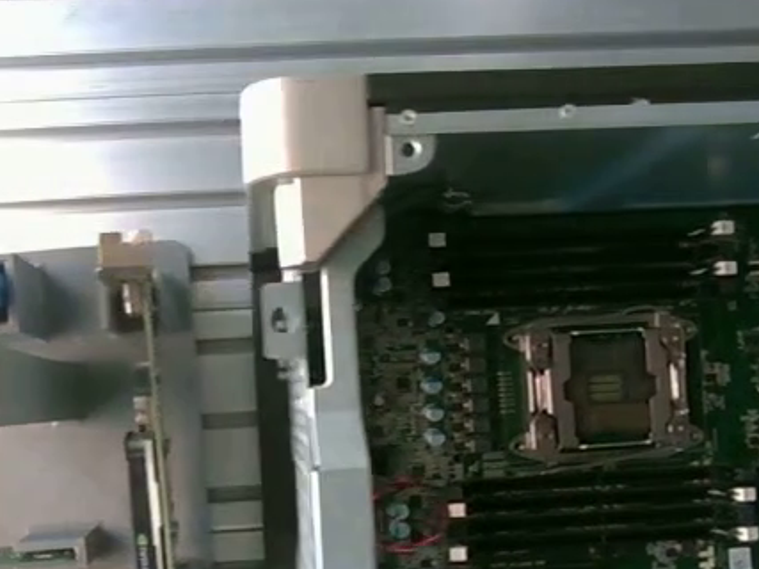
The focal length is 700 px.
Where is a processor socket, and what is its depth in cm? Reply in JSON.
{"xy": [607, 376], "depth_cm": 35.9}
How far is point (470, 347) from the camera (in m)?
0.355
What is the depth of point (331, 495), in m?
0.208
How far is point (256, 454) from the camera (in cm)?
37.4
